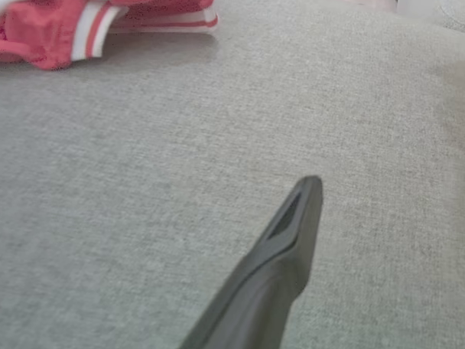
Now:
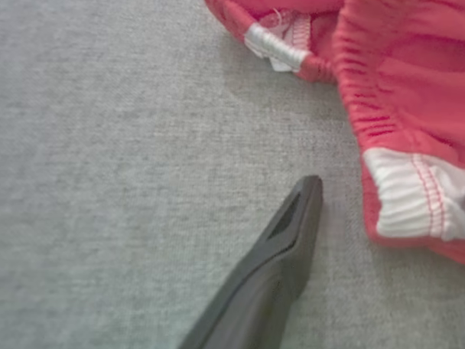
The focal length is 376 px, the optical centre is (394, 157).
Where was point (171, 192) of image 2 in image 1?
[381, 159]
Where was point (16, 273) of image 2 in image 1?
[321, 176]
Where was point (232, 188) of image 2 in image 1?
[408, 164]
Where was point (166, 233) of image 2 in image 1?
[380, 175]
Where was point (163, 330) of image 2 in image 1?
[383, 212]
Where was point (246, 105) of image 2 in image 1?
[412, 128]
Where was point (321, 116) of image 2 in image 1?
[451, 141]
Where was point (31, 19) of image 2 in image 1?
[302, 67]
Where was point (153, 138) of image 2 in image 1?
[370, 134]
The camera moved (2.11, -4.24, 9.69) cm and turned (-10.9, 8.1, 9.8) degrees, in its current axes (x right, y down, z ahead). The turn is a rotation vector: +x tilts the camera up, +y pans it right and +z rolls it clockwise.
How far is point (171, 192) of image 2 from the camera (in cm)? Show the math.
Match in image 1: (381, 159)
Lens distortion: small
Corrected for the turn = (381, 159) rotated by (10.9, -8.1, -9.8) degrees = (321, 93)
Disparity in x = 321 - 171 = 150 px
Pixels from centre = 321 - 394 = -73 px
Depth = (focal length * move right - pixels from centre * move ahead) / disparity = (376 * 2.11 - (-73) * 9.69) / 150 = (793.36 - (-707.37)) / 150 = 1500.73 / 150 = 10.0 cm
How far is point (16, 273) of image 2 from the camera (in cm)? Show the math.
Match in image 1: (321, 176)
Lens distortion: too large to triangulate
Estimated depth: about 7.8 cm
